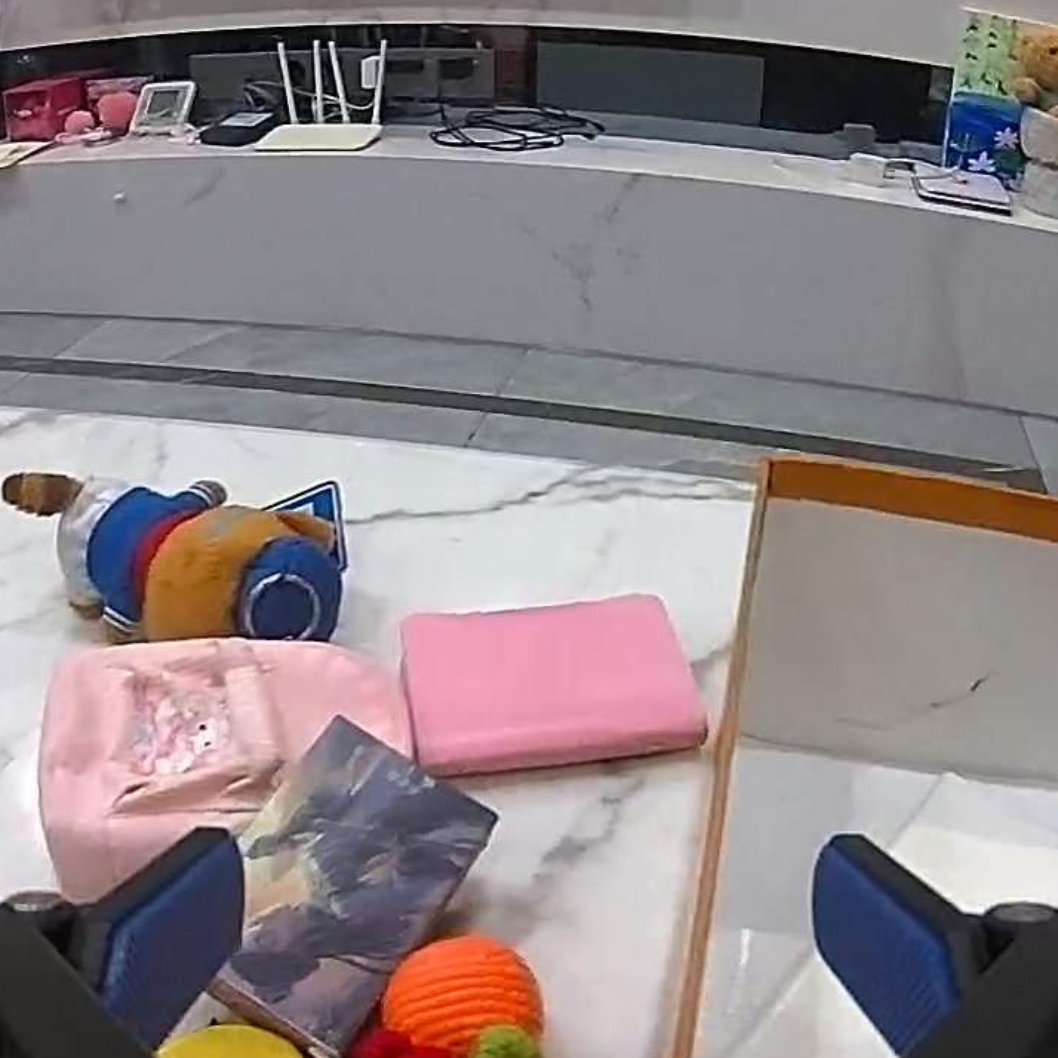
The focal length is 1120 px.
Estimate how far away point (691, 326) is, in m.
1.68
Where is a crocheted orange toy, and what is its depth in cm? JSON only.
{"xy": [458, 1000], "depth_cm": 26.2}
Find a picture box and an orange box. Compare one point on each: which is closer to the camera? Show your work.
Picture box: at (354, 876), depth ≈ 29.4 cm
Orange box: at (996, 674), depth ≈ 35.6 cm
Depths: 29.4 < 35.6
Closer: picture box
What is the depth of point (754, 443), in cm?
150.3
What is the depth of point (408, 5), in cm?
172.8
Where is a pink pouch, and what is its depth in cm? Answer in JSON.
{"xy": [547, 683], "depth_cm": 39.3}
